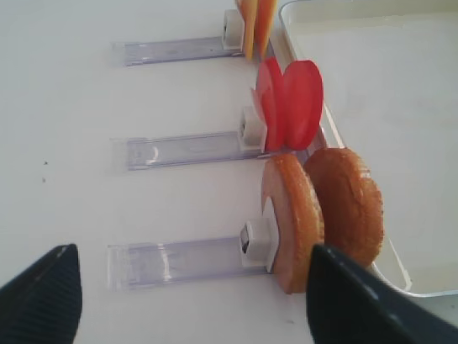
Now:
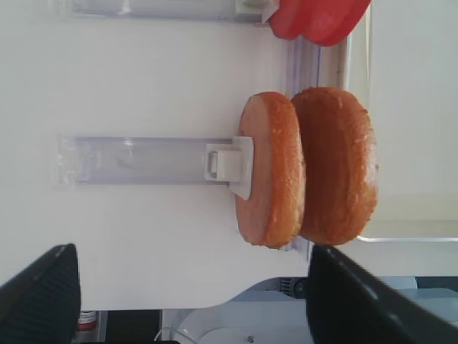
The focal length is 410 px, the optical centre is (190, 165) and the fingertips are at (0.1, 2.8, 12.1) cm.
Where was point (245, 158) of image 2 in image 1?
[270, 220]
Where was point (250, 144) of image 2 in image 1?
[271, 204]
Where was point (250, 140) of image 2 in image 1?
[269, 200]
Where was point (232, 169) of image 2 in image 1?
[261, 231]
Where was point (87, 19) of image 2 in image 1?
[138, 173]
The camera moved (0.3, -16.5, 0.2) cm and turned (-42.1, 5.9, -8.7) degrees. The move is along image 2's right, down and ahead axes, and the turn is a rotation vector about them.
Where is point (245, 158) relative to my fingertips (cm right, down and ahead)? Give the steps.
Match in image 1: (270, 220)
Lens distortion: small
Without the rotation = (270, 220) rotated by (42.1, -5.9, 8.7) degrees = (252, -102)
Parallax in y = -102 − 158 = -260 px
Pixels from centre = -102 − 165 = -267 px
Depth = (focal length × move down − pixels from centre × move ahead) / parallax = (410 × (-16.5) − (-267) × 0.2) / (-260) = (-6765 − (-53.4)) / (-260) = -6711.6 / (-260) = 25.8 cm
Right of the camera = (x − centre x) × depth / focal length = (245 − 190) × 25.8 / 410 = 3.5 cm
Down from the camera = (y − centre y) × depth / focal length = (158 − 165) × 25.8 / 410 = -0.4 cm
From the fingertips = (right, down, depth) − fingertips = (3.5, -0.4, 25.8) − (0.1, 2.8, 12.1) = (3.4, -3.2, 13.7) cm
Is that point where the fingertips would close? no
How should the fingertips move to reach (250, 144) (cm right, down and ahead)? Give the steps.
Match in image 1: (271, 204)
Lens distortion: small
Without the rotation = (271, 204) rotated by (42.1, -5.9, 8.7) degrees = (258, -124)
Parallax in y = -124 − 144 = -268 px
Pixels from centre = -124 − 165 = -289 px
Depth = (focal length × move down − pixels from centre × move ahead) / parallax = (410 × (-16.5) − (-289) × 0.2) / (-268) = (-6765 − (-57.8)) / (-268) = -6707.2 / (-268) = 25.0 cm
Right of the camera = (x − centre x) × depth / focal length = (250 − 190) × 25.0 / 410 = 3.7 cm
Down from the camera = (y − centre y) × depth / focal length = (144 − 165) × 25.0 / 410 = -1.3 cm
From the fingertips = (right, down, depth) − fingertips = (3.7, -1.3, 25.0) − (0.1, 2.8, 12.1) = (3.6, -4.1, 12.9) cm
Is that point where the fingertips would close? no
